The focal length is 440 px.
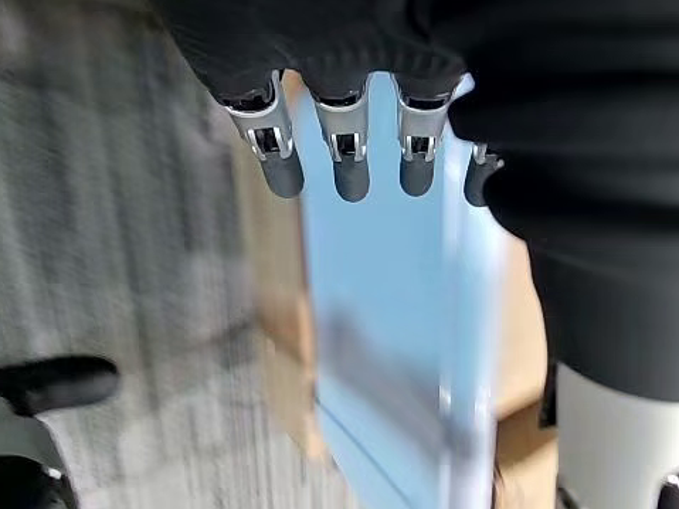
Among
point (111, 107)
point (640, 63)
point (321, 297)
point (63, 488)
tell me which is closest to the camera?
point (640, 63)

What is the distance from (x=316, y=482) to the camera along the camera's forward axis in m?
0.739

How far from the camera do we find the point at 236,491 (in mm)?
668

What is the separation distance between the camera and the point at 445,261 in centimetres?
23.3

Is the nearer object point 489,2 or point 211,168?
point 489,2

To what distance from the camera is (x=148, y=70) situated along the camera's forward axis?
51.6 cm

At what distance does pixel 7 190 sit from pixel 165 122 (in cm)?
16.8

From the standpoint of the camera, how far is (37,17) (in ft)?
1.534

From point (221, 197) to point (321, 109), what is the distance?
458 mm

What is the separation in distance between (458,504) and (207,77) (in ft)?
0.819

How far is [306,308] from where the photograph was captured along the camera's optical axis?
0.464 m

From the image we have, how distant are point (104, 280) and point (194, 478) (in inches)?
12.26

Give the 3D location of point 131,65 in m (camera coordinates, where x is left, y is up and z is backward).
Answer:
(0.219, 0.198, -0.508)

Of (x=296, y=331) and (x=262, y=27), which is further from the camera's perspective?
(x=296, y=331)

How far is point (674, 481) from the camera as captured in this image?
0.224 feet

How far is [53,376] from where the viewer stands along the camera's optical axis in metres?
0.520

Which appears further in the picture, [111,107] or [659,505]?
[111,107]

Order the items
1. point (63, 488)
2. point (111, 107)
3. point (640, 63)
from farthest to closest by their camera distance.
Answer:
point (111, 107) > point (63, 488) > point (640, 63)

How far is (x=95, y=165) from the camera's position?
1.674 feet

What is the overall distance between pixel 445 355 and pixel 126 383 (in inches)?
18.59

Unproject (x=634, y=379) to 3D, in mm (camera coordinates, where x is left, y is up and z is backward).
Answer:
(-45, -19, -63)

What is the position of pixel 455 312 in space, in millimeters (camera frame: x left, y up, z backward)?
(-61, -30, -225)

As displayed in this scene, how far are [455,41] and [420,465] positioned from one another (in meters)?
0.297
